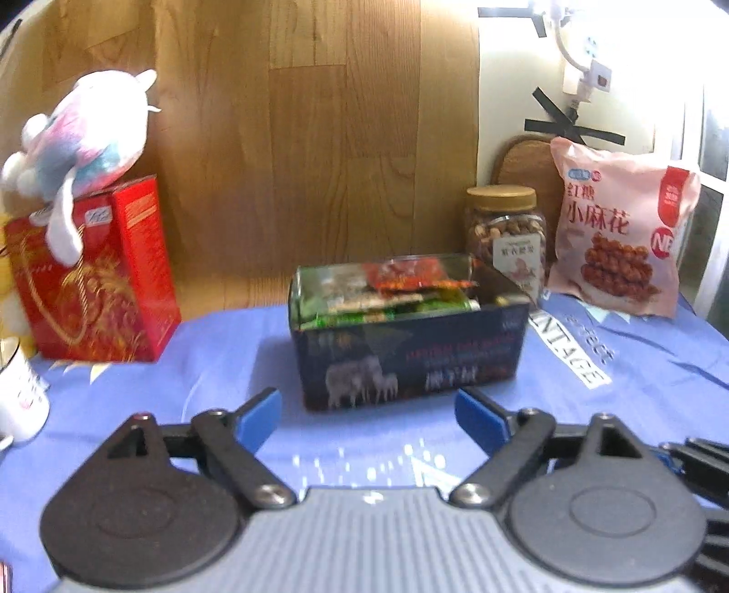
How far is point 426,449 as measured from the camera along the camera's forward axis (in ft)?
0.785

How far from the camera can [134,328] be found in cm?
30.4

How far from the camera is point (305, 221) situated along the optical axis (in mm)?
416

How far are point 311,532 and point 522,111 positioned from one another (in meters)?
0.510

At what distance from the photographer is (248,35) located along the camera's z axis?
27.1cm

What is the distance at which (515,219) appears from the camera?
356mm

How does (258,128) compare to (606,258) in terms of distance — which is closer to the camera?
(258,128)

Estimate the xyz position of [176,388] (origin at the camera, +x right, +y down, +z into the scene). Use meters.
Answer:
(-0.189, 0.073, 0.284)

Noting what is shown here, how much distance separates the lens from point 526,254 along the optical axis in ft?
1.206

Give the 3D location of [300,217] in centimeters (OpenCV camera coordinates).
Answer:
(-9.1, -12.1, 41.2)

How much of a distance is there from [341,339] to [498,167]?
33.7 cm

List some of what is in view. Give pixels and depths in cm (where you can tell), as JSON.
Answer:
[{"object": "fuzzy plush toy", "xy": [87, 142]}, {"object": "puffy pink snack bag", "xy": [624, 237], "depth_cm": 34.9}, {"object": "dark tin box", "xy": [410, 351], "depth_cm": 26.3}, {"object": "blue tablecloth", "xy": [638, 365], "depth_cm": 29.1}, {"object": "glossy red carton", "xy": [96, 278], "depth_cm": 26.7}, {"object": "clear plastic nut jar", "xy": [506, 237]}]

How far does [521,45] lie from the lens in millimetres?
327

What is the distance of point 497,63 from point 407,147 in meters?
0.183

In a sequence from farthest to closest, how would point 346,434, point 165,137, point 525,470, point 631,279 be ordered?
point 631,279 > point 165,137 > point 346,434 > point 525,470

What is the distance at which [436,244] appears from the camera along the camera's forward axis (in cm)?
46.9

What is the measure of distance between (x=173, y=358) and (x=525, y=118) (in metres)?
0.544

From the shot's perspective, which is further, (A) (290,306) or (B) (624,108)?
(B) (624,108)
